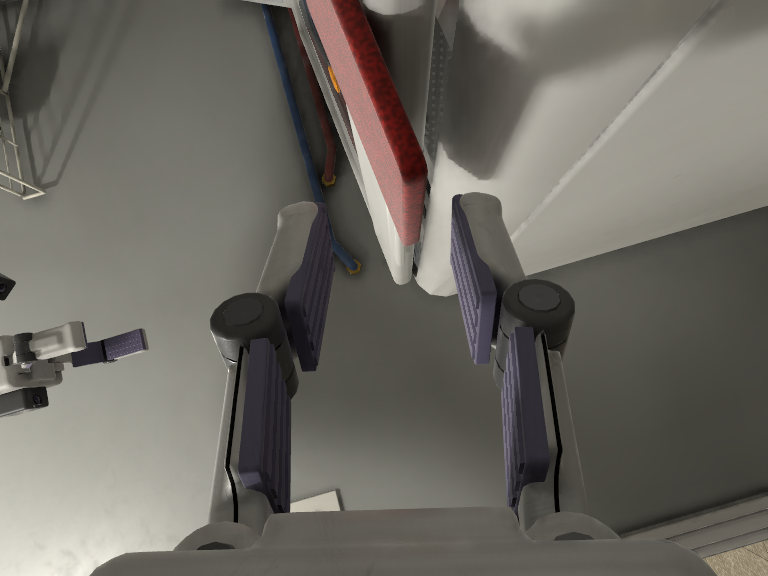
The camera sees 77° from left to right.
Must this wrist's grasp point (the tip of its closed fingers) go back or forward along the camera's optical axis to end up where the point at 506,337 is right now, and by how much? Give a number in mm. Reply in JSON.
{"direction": "back", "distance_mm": 32}

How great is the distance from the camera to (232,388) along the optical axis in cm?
9.8

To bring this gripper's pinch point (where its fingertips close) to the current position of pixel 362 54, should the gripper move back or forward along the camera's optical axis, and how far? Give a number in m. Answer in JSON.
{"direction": "forward", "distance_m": 0.023}

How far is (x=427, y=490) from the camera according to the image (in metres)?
0.762

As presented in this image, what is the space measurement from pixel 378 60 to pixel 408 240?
0.093 metres

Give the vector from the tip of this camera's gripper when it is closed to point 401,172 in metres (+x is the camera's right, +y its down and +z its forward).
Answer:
(0.004, -0.029, 0.019)

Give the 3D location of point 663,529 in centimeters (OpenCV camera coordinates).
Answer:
(41.8, 36.1, 72.5)

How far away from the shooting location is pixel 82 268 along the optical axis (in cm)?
83.8

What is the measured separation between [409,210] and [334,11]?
0.240 ft

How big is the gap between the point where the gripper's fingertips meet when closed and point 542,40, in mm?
83

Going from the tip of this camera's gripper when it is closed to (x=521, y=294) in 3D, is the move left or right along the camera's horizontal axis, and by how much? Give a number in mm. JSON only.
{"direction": "right", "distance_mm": 27}

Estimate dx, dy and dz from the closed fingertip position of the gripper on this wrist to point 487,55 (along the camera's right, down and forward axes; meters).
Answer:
(0.034, -0.073, 0.032)

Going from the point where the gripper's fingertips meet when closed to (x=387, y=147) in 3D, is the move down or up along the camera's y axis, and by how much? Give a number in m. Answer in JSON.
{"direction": "up", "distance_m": 0.040}

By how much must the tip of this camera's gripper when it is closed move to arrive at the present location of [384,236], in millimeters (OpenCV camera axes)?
(-1, -51, 415)

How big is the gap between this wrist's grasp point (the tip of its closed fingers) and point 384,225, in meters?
0.347

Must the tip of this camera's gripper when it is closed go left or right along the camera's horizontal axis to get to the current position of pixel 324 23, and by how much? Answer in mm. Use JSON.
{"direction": "left", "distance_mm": 28}

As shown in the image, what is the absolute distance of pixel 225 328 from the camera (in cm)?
10.0

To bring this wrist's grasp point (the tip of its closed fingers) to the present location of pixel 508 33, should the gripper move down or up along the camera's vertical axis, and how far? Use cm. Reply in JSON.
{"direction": "up", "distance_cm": 7.3}

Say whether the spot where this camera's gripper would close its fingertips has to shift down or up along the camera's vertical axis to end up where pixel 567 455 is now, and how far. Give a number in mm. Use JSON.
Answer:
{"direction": "down", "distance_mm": 36}

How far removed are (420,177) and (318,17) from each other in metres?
0.127
